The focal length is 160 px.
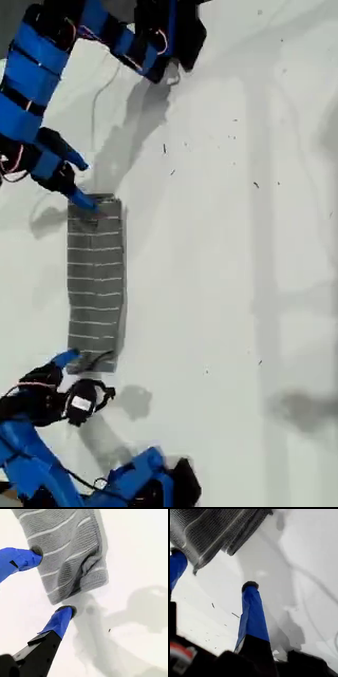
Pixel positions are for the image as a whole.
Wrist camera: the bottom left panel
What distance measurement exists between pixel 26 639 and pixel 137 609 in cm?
17.4

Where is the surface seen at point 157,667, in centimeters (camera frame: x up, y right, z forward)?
(-9.0, 8.9, 19.3)

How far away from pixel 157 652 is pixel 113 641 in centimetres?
5.3

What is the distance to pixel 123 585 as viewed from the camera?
7.38 inches

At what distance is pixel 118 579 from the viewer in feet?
0.61

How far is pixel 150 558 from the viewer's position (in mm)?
169

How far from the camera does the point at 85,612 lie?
21.2cm

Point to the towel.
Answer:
(70,547)

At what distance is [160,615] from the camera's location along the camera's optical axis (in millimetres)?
182

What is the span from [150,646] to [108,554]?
0.12 metres

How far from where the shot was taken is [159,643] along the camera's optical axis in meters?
0.19

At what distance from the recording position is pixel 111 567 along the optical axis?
185mm

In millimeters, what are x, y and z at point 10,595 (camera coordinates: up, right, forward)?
(-4, -107, 230)

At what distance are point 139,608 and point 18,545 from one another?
17.0 centimetres

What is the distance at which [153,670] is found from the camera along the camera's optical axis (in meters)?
0.20

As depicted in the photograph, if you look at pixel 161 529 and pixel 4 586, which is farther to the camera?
pixel 4 586
